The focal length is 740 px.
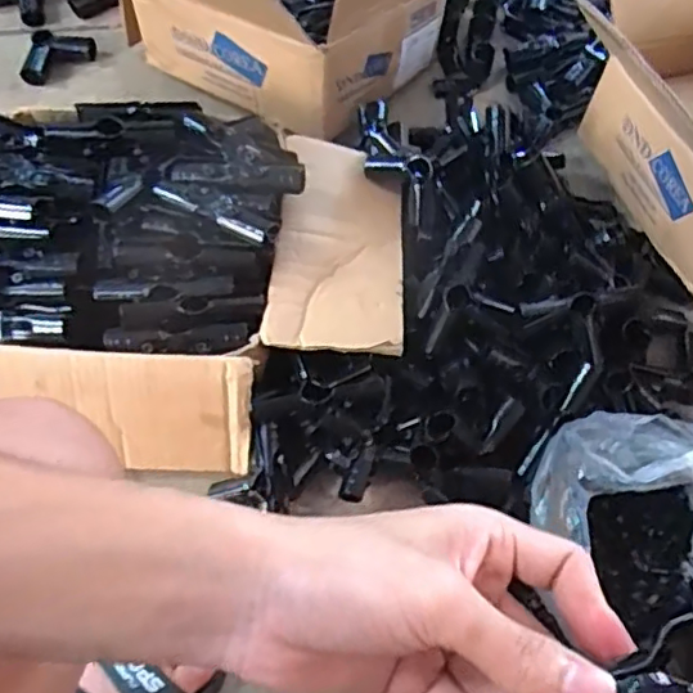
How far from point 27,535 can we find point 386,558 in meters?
0.127

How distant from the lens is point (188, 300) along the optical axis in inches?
28.04

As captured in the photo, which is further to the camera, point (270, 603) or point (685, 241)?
point (685, 241)

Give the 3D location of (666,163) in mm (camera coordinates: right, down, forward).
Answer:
(381, -217, 829)

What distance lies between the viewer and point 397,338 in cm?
72.8

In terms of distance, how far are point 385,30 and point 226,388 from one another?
48.2 centimetres

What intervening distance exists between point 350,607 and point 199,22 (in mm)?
823

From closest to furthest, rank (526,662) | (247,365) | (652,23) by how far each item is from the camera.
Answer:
(526,662)
(247,365)
(652,23)

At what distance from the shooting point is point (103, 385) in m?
0.730

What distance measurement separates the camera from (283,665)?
0.273 m

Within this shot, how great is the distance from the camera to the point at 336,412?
2.432 feet

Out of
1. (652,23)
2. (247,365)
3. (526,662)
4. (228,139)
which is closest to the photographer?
(526,662)

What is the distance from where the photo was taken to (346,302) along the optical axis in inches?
29.17

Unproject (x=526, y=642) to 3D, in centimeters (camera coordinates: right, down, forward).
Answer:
(6.0, 9.6, 24.6)

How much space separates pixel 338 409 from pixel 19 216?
352 mm

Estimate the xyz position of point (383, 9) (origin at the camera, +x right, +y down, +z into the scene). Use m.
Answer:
(0.047, -0.404, 0.855)

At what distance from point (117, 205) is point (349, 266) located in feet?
0.773

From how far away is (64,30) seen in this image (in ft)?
3.592

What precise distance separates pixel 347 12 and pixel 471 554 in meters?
0.705

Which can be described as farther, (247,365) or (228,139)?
(228,139)

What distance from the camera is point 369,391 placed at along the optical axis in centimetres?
73.2

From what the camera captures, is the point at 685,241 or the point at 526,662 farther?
the point at 685,241

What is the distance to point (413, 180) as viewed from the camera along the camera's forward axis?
31.12 inches
